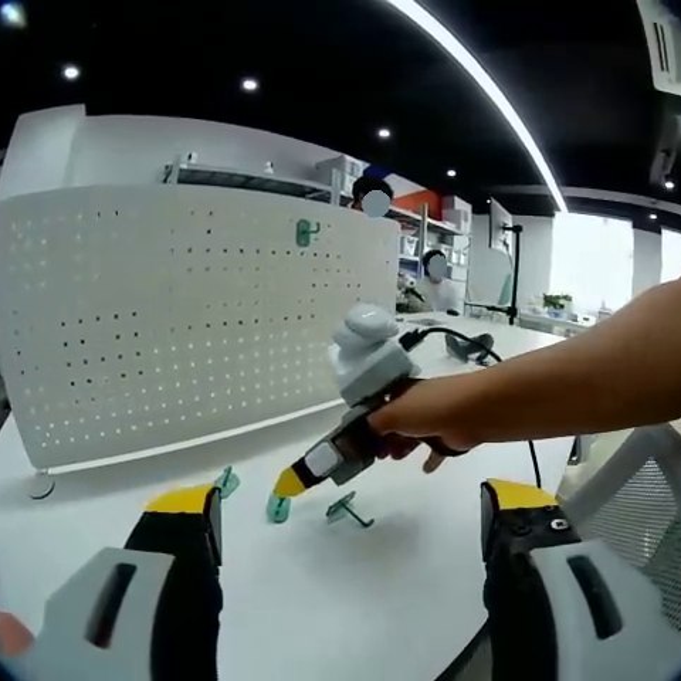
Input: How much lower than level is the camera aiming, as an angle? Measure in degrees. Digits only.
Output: 13
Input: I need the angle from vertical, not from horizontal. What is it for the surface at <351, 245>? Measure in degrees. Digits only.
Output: 0
